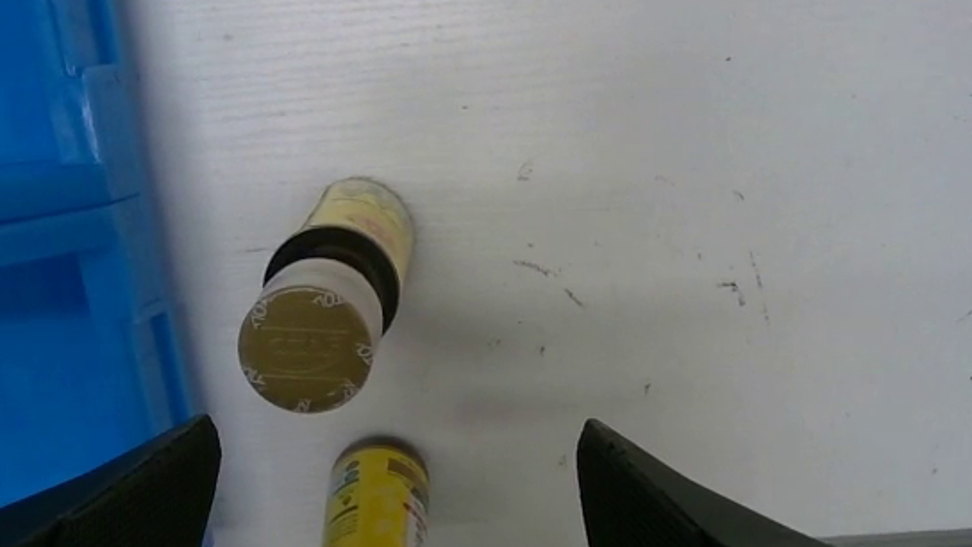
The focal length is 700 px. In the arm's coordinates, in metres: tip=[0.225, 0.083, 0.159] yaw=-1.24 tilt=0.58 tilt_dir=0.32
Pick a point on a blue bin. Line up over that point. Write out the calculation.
Blue bin: at (18, 358)
Spot straight below the gripper: (409, 284)
Gap right in the image ~ -0.167 m
Gap up in the image ~ -0.031 m
Image right, in the arm's axes = (cos(yaw), sin(yaw)) = (cos(-1.24), sin(-1.24)) = (0.325, -0.946)
Image up, in the arm's axes = (-sin(yaw), cos(yaw)) = (0.946, 0.325)
Move = gap right * image right + gap up * image up = -0.167 * (0.325, -0.946) + (-0.031) * (0.946, 0.325) = (-0.084, 0.148) m
Target = tip + move = (0.225, 0.083) + (-0.084, 0.148) = (0.141, 0.231) m
Length of the move = sqrt((-0.084)**2 + 0.148**2) = 0.170 m
Lined up before moving (within 0.02 m)? 0.170 >= 0.02, so no
